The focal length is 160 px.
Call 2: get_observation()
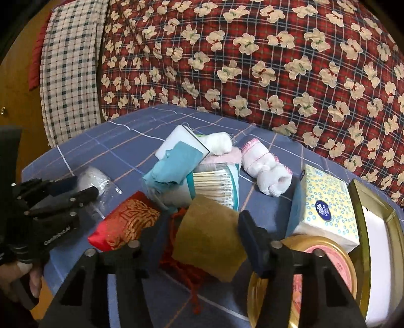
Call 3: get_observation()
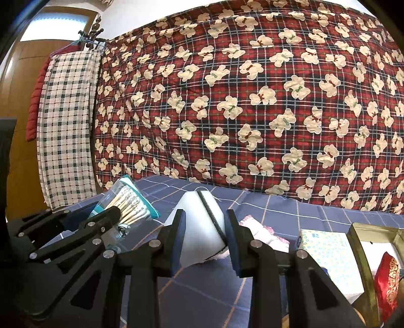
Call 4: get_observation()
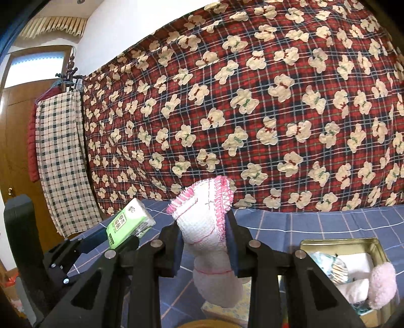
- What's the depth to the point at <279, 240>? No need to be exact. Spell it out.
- thirteen inches
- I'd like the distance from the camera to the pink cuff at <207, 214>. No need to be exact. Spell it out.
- four inches
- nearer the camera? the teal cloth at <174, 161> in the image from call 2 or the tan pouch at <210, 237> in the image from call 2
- the tan pouch
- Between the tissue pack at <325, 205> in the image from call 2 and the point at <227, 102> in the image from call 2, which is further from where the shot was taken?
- the point at <227, 102> in the image from call 2
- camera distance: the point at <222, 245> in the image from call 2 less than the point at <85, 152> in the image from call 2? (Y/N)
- Y
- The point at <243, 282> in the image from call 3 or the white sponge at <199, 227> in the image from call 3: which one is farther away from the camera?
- the point at <243, 282> in the image from call 3
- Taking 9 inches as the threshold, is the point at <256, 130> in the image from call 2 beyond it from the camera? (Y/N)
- Y
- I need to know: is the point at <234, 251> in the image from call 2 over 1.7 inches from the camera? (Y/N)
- Y
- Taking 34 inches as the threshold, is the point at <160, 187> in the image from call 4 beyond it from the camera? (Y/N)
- N
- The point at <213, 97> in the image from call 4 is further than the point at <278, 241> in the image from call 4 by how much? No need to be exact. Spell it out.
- three inches
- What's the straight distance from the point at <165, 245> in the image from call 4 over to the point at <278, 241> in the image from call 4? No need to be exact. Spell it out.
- thirteen inches
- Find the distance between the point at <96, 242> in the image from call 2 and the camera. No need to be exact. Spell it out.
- four inches
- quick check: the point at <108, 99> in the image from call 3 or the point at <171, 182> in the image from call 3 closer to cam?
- the point at <171, 182> in the image from call 3
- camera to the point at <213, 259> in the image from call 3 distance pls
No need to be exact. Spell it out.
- eight inches
